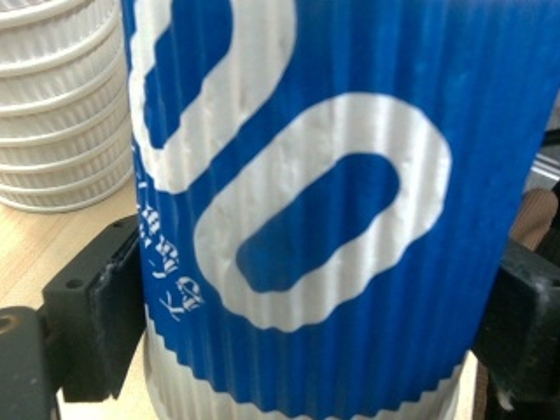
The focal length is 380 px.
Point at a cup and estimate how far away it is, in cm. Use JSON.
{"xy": [340, 118], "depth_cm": 4.2}
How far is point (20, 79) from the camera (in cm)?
11.5
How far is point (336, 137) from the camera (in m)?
0.043
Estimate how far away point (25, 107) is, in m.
0.122
